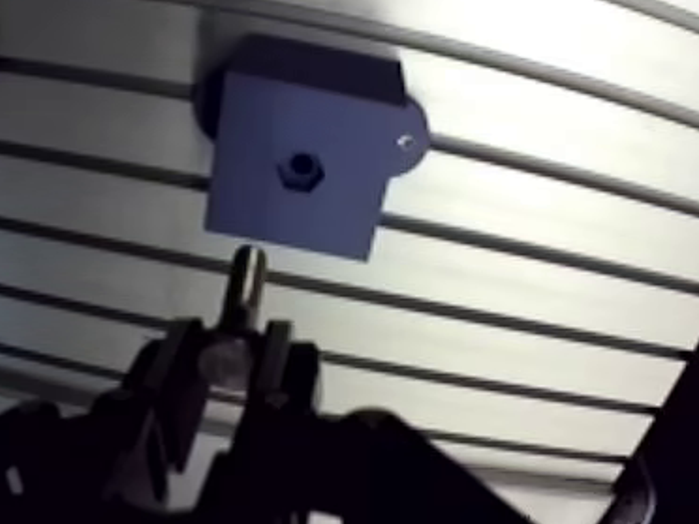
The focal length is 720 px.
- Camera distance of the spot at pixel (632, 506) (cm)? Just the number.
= 49.7
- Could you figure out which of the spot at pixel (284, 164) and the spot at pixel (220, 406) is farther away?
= spot at pixel (220, 406)
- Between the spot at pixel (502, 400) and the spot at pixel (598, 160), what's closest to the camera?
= spot at pixel (598, 160)
